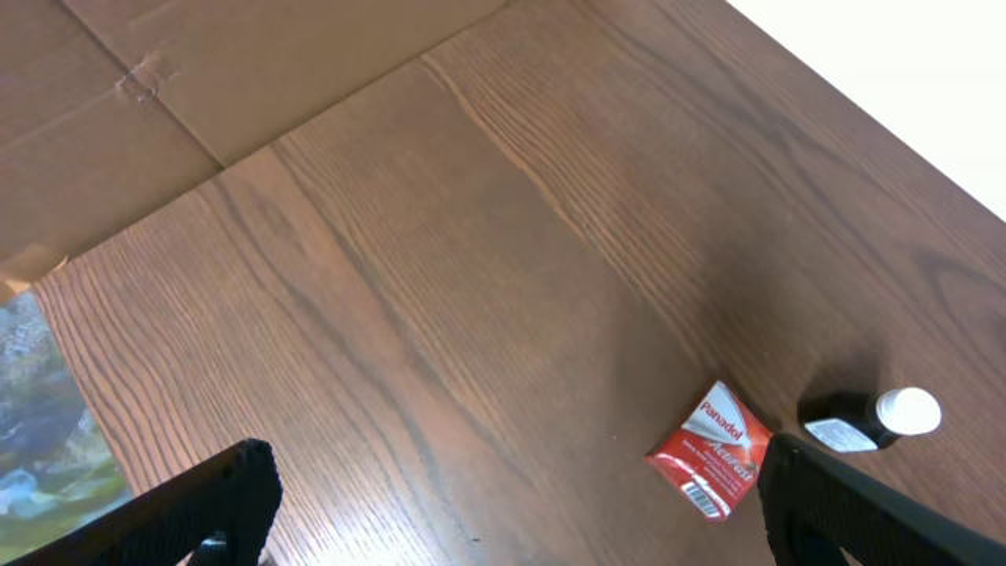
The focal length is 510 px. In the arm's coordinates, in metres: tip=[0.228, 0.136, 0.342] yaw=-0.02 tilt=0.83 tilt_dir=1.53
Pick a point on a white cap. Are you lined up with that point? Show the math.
White cap: at (909, 415)
Spot straight below the gripper: (492, 479)
Offset right in the image ≈ 0.277 m
Offset up in the image ≈ 0.041 m
Image right, in the arm's axes = (cos(yaw), sin(yaw)) = (cos(-0.02), sin(-0.02)) = (1.000, -0.020)
Image up, in the arm's axes = (-sin(yaw), cos(yaw)) = (0.020, 1.000)
Move = offset right × image right + offset up × image up = 0.277 × (1.000, -0.020) + 0.041 × (0.020, 1.000) = (0.278, 0.035) m
Goal = tip + move = (0.228, 0.136) + (0.278, 0.035) = (0.506, 0.171) m
Distance to move = √(0.278² + 0.035²) = 0.280 m
Lined up (within 0.02 m)? 0.280 ≥ 0.02, so no
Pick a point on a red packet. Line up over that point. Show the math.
Red packet: at (711, 456)
Spot straight below the gripper: (492, 479)
Offset right in the image ≈ 0.171 m
Offset up in the image ≈ 0.017 m
Image right, in the arm's axes = (cos(yaw), sin(yaw)) = (cos(-0.02), sin(-0.02)) = (1.000, -0.020)
Image up, in the arm's axes = (-sin(yaw), cos(yaw)) = (0.020, 1.000)
Move = offset right × image right + offset up × image up = 0.171 × (1.000, -0.020) + 0.017 × (0.020, 1.000) = (0.171, 0.014) m
Goal = tip + move = (0.228, 0.136) + (0.171, 0.014) = (0.399, 0.150) m
Distance to move = √(0.171² + 0.014²) = 0.172 m
Lined up already (within 0.02 m)? 0.172 ≥ 0.02, so no
